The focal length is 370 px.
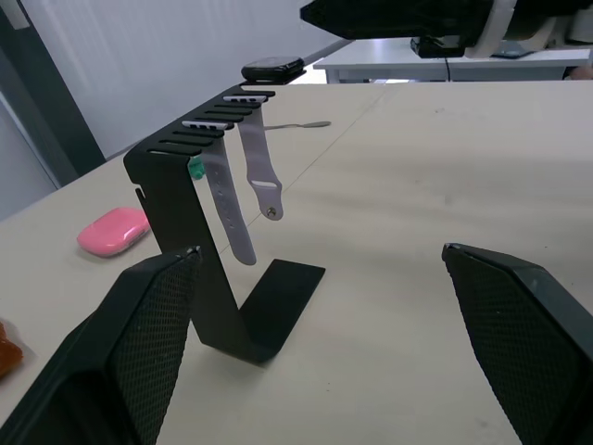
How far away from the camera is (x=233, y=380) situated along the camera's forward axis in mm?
263

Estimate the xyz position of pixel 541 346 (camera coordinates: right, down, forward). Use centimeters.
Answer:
(4.4, 2.2, 6.4)

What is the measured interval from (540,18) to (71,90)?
2.759ft

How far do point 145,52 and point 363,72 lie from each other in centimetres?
59.8

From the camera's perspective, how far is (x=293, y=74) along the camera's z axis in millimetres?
207

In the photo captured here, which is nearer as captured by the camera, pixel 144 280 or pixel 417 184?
pixel 144 280

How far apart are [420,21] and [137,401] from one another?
0.229m

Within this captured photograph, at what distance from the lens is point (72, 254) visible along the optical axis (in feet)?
1.460

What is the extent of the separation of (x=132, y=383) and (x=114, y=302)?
0.015 m

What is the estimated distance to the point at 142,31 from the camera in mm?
856

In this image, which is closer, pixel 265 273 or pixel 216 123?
pixel 216 123

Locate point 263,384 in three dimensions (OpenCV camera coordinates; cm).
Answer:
(-2.2, 11.5, 25.7)

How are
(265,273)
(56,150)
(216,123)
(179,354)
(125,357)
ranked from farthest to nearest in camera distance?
(56,150)
(265,273)
(216,123)
(179,354)
(125,357)

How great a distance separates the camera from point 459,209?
369mm

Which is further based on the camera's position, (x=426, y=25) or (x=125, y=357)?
(x=426, y=25)

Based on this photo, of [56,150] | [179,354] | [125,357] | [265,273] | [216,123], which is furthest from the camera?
[56,150]

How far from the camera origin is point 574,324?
6.1 cm

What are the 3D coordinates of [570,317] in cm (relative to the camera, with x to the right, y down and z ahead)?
(4.8, 1.7, 6.2)

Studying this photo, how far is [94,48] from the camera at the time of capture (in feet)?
2.564

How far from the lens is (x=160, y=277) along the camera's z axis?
75 mm

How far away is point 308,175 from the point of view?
0.486 meters

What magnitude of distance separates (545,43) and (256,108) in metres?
0.181

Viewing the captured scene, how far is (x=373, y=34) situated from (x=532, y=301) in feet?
0.646
